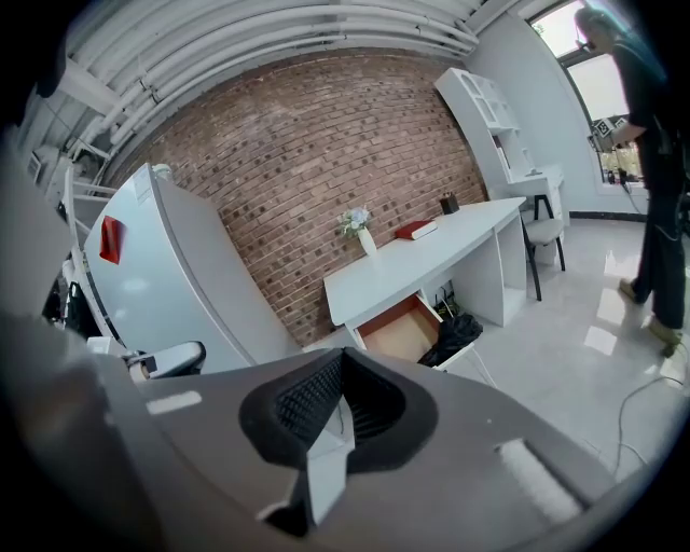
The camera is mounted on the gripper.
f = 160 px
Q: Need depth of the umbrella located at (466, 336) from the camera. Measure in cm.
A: 39.7 centimeters.
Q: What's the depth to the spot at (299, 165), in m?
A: 0.941 meters.
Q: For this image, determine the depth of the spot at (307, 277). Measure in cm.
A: 107.9 centimeters.
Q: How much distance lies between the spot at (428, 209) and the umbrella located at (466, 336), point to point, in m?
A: 1.087 meters.
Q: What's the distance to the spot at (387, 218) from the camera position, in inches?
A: 44.4 inches.
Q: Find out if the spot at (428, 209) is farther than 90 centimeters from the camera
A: Yes.
